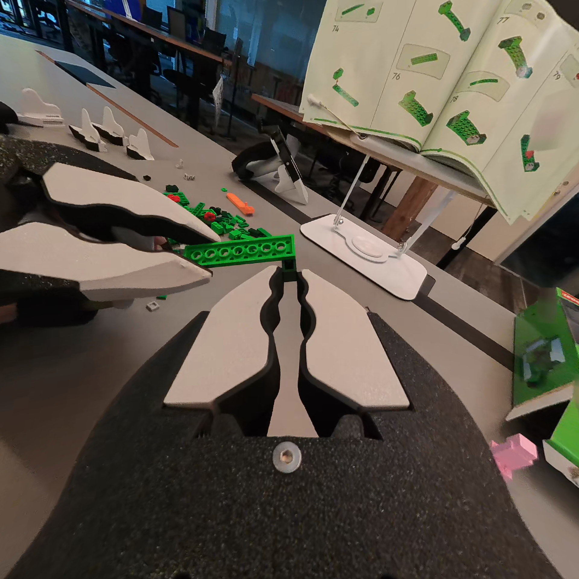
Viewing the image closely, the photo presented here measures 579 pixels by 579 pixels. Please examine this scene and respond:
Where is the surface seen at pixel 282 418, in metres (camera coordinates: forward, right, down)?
(0.189, -0.006, 0.100)

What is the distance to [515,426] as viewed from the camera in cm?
25.5

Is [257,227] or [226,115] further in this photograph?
[226,115]

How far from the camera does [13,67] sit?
0.686 metres

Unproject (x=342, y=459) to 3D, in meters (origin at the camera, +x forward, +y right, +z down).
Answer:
(0.049, 0.011, 0.034)

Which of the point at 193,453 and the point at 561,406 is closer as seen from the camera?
the point at 193,453

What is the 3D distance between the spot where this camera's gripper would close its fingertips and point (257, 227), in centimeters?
27.5

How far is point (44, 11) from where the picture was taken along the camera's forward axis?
3.859 meters

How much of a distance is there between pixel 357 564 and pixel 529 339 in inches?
17.66

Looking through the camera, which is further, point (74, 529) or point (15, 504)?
point (15, 504)

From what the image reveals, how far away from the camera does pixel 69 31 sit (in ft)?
10.723

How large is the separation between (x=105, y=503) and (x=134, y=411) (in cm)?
2.0

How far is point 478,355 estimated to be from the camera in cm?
32.6

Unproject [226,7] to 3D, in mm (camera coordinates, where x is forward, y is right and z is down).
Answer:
(4154, -1070, -4814)

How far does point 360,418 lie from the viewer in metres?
0.061

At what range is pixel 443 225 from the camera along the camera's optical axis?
10.768 ft

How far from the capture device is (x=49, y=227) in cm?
11.2

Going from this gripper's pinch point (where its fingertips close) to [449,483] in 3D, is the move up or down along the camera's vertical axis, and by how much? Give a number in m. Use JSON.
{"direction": "down", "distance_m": 0.047}

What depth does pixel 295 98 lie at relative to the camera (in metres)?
4.114

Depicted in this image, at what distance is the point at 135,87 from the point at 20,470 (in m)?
4.511

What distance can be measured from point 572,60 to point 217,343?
487mm

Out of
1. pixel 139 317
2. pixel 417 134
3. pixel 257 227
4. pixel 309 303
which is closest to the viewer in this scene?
pixel 309 303

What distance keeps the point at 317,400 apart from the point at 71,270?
0.381 feet

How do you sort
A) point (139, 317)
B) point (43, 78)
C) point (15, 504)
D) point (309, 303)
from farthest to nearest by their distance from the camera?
point (43, 78)
point (139, 317)
point (15, 504)
point (309, 303)

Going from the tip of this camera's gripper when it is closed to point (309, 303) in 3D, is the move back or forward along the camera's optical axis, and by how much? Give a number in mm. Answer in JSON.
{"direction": "back", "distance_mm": 44}

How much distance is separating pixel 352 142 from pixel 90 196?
0.331 meters

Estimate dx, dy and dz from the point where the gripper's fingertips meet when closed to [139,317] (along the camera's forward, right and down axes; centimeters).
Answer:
(7.0, -13.3, 3.5)
